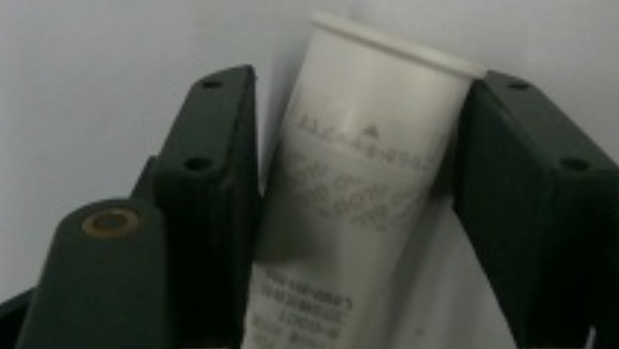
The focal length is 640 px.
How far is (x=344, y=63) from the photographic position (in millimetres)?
87

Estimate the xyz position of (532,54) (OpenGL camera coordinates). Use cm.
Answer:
(3.7, 2.0, -10.4)

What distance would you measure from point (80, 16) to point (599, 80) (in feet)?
0.29

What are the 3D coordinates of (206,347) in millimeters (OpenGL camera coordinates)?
(-12, -20, -76)

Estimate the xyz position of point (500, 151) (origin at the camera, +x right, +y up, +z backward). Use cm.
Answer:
(2.4, 0.3, -8.1)

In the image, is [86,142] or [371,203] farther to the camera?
[86,142]

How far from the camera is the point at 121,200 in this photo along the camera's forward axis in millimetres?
72

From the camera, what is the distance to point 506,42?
0.343ft

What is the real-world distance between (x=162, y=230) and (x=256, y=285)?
28mm

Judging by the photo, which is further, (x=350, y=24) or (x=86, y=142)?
(x=86, y=142)

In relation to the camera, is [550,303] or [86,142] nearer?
[550,303]

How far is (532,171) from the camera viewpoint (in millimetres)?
72

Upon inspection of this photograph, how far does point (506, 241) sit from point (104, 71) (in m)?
0.07

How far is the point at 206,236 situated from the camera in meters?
0.07

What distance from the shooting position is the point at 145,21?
0.11m

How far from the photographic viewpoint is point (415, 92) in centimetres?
8.4

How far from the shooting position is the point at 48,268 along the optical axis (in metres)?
0.06

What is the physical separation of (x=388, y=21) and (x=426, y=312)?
0.170 ft

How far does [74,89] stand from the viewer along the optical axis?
0.375ft

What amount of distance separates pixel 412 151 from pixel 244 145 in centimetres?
2.3

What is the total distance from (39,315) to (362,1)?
0.07m
